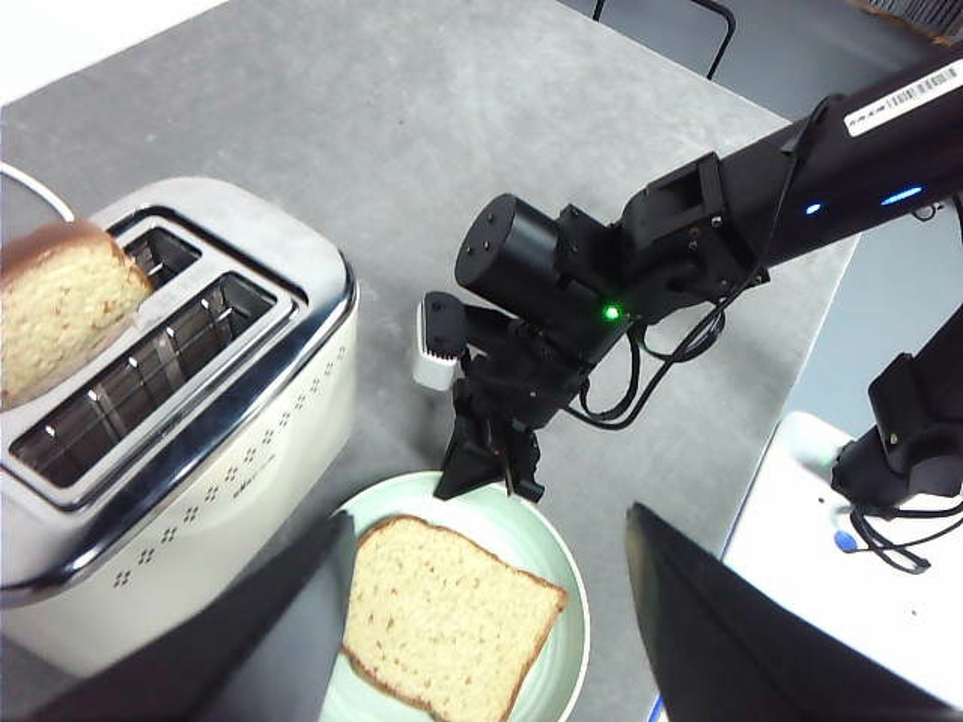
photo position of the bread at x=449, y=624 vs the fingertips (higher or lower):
lower
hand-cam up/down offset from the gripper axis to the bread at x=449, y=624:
down: 23.9 cm
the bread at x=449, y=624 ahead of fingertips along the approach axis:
24.5 cm
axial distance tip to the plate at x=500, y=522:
34.0 cm
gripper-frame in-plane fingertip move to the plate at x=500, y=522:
right: 0.5 cm / down: 22.7 cm
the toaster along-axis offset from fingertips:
17.5 cm
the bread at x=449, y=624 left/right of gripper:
left
